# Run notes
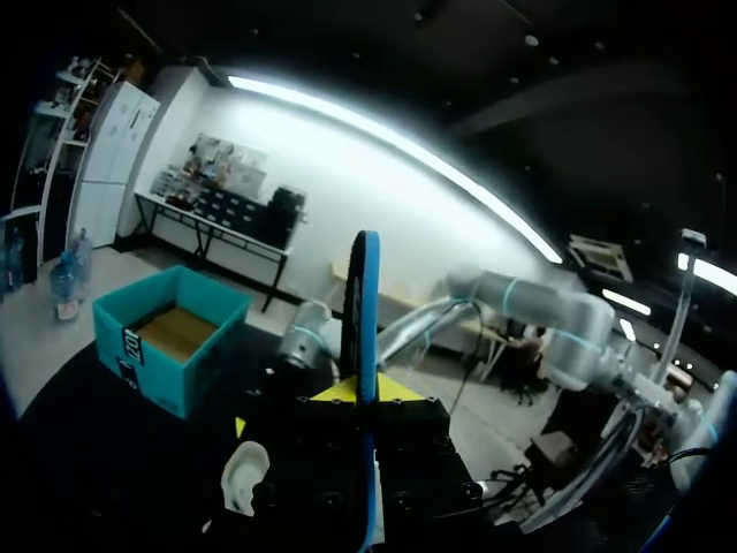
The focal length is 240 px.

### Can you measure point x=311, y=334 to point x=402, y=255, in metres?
2.84 meters.

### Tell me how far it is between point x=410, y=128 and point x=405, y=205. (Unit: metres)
1.06 meters.

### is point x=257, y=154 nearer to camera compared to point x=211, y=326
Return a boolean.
False

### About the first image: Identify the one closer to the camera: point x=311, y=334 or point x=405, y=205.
Point x=311, y=334.

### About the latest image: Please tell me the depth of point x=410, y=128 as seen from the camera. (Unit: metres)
2.61 meters.

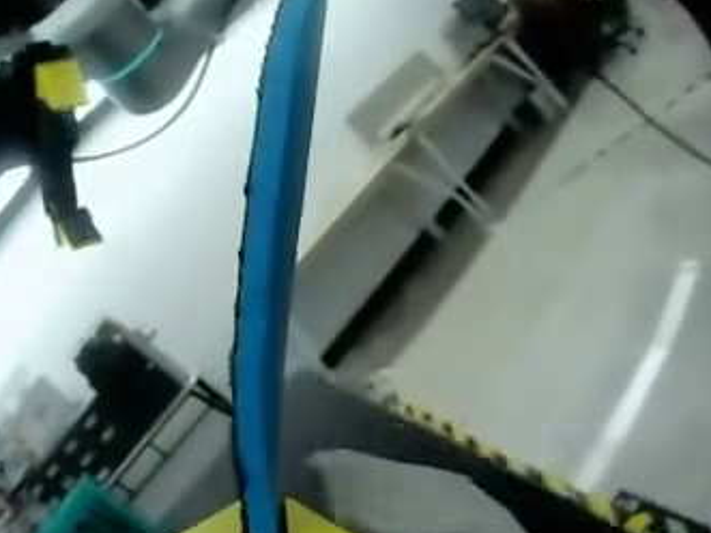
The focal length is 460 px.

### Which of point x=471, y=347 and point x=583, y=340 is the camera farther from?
Point x=471, y=347.

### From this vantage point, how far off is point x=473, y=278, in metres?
2.48 meters.

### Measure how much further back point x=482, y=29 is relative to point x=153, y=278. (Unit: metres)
0.86 meters.

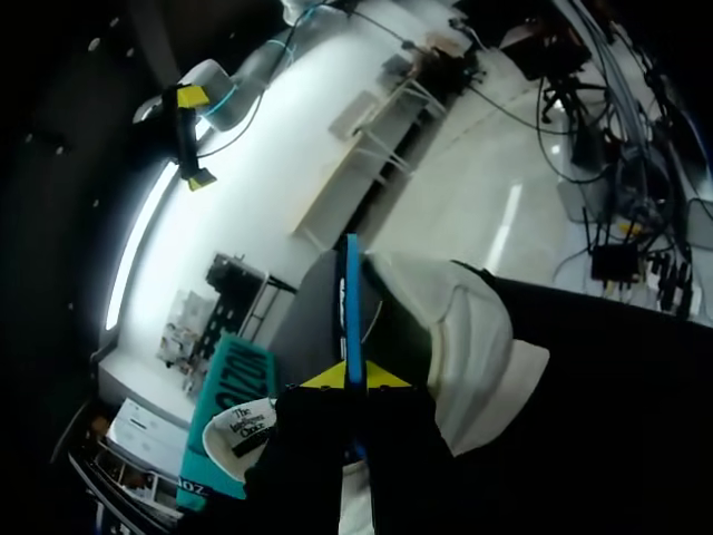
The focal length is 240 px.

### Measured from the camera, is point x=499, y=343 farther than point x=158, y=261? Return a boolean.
False

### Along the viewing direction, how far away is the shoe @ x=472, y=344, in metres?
0.09 meters.

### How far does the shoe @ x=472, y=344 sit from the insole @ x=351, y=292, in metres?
0.06 meters.

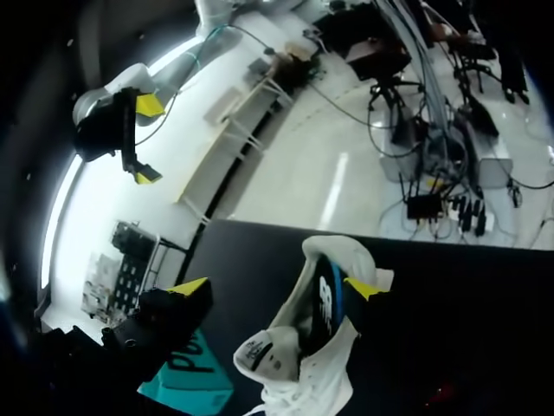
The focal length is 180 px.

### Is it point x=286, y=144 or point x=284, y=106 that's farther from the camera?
Point x=284, y=106.

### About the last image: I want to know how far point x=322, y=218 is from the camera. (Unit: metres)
1.34 meters.

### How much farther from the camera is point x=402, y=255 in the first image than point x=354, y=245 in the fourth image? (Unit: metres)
3.10 meters.

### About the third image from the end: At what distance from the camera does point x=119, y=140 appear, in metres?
2.81 meters.

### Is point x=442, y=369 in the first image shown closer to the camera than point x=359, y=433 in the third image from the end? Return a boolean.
False

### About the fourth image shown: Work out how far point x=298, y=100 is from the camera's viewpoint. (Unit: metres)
3.09 meters.

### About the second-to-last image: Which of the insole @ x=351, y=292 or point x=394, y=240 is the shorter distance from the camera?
The insole @ x=351, y=292.

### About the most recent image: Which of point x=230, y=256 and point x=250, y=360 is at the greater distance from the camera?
Point x=230, y=256.

